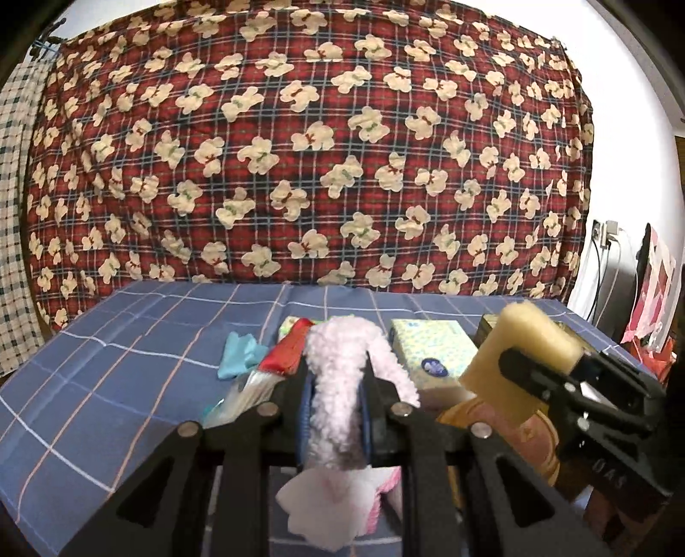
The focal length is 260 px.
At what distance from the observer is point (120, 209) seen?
16.32 inches

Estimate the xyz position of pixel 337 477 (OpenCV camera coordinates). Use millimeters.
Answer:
(1, 101, 119)

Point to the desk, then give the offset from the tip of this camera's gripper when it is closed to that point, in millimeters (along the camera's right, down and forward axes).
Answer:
(128, 343), offset (-281, 34, 139)

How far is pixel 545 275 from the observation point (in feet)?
1.899

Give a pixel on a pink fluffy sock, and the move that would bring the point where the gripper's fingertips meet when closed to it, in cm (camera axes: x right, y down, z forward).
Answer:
[342, 372], offset (0.3, -0.4, -3.3)

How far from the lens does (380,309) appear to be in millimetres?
454

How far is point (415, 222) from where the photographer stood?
49.4 cm

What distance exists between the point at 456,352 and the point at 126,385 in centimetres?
35.1

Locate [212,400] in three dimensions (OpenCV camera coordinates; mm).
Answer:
(-118, 104, 218)

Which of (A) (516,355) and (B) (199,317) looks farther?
(B) (199,317)

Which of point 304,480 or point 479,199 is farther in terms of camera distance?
point 479,199

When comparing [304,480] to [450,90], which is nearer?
[304,480]

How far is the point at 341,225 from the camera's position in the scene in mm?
480

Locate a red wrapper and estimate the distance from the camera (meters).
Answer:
[286,351], 0.268 meters

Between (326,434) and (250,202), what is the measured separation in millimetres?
443

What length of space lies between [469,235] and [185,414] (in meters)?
0.603

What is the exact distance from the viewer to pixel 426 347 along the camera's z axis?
0.246 meters

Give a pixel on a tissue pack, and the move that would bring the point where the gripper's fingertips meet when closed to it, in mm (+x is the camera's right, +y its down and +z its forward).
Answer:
(433, 351), offset (96, 22, 108)

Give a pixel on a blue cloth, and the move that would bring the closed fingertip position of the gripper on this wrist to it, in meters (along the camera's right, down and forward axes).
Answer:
(240,351), offset (-0.105, 0.030, 0.141)

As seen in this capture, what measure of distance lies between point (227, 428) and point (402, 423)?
55 millimetres

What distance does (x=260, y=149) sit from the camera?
40.1cm

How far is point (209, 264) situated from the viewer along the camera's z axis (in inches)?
19.45
